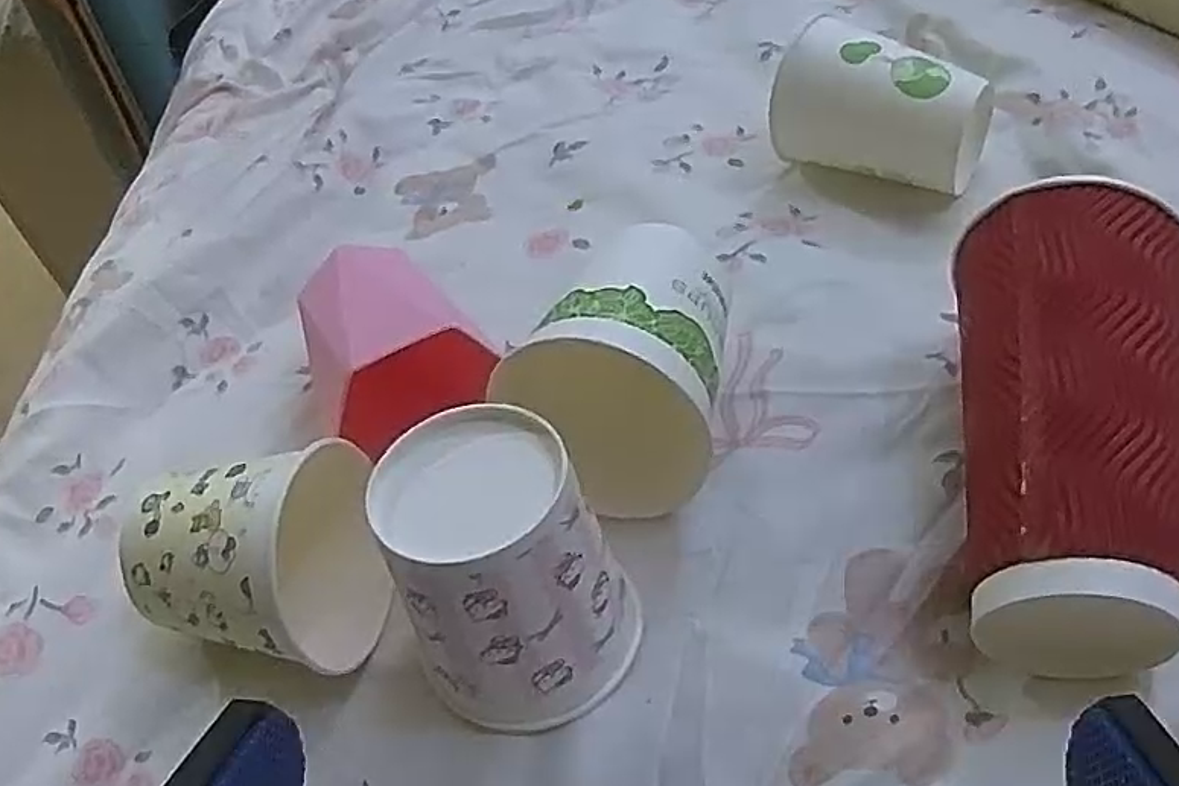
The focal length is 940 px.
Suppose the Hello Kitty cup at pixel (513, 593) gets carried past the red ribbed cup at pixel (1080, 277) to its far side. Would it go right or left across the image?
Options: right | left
right
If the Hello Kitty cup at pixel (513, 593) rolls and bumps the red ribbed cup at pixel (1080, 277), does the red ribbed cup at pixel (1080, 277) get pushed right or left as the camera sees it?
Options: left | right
right
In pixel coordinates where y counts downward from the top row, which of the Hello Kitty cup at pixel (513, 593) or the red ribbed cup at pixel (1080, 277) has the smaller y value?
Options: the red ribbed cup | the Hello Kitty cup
the red ribbed cup
